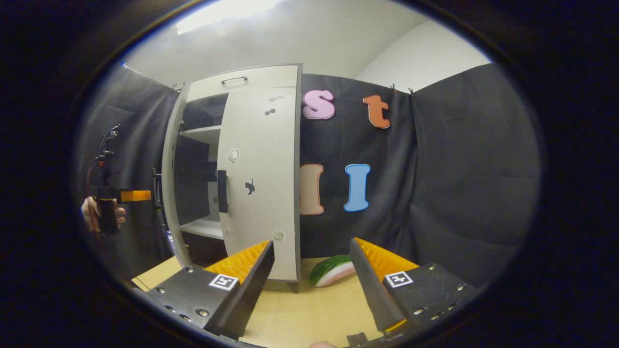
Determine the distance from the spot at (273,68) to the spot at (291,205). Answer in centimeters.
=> 61.1 centimeters
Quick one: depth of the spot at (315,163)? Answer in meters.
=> 0.841 meters
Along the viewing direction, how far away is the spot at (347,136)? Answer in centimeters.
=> 85.4 centimeters
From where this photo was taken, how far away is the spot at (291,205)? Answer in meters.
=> 0.474 meters
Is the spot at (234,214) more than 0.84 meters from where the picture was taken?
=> nope
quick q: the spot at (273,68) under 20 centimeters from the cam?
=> nope
